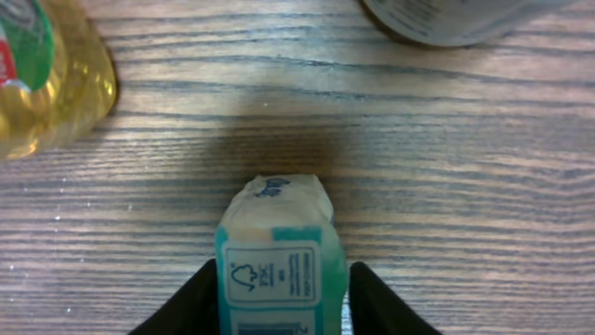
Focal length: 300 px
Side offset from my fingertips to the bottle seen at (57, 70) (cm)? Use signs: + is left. 6.3
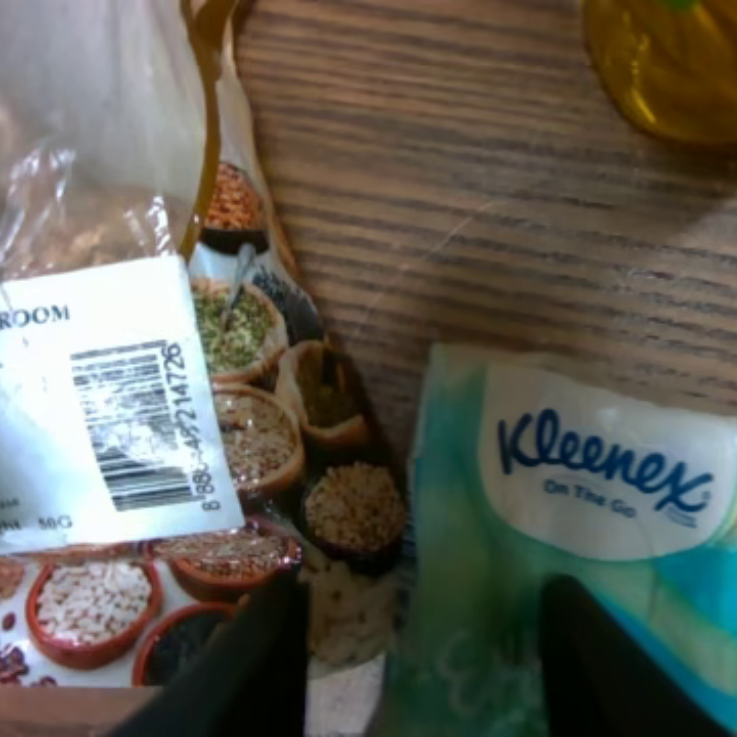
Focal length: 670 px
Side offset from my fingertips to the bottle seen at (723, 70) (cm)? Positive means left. -3.6
